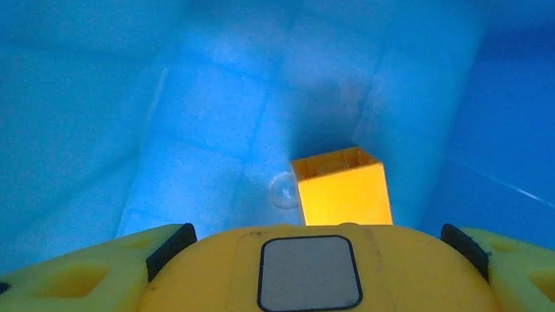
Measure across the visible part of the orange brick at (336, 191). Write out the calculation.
Real size ≈ 3.3 cm
Edge pixels: (299, 197), (386, 183)
Size in the image = √((386 − 299)² + (197 − 183)²) = 88 px
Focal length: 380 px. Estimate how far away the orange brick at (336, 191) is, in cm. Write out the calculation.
Distance = focal length × real size / size in the image = 380 × 3.3 / 88 = 14.2 cm
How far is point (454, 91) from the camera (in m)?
0.173
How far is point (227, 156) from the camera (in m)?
0.162
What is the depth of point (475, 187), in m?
0.153
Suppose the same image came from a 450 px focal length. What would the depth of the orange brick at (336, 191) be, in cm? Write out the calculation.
Distance = focal length × real size / size in the image = 450 × 3.3 / 88 = 16.9 cm
